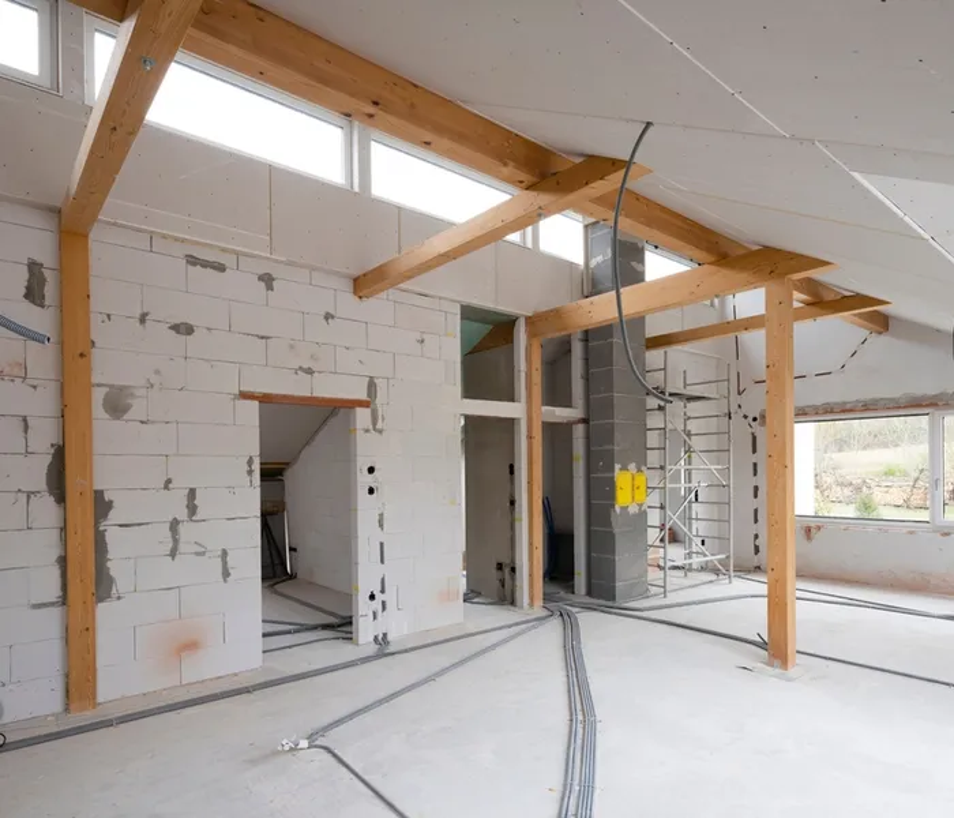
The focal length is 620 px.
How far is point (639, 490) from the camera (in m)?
6.164
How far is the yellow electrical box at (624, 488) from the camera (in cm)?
602.0
